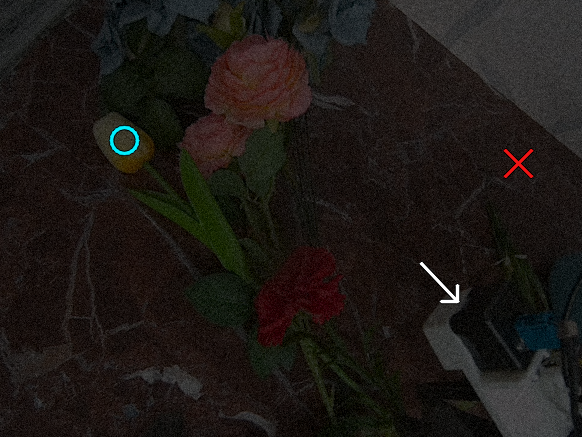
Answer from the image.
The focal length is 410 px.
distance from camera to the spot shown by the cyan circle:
303 mm
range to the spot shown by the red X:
519 mm
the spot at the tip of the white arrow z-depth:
216 mm
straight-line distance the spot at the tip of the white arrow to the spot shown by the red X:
384 mm
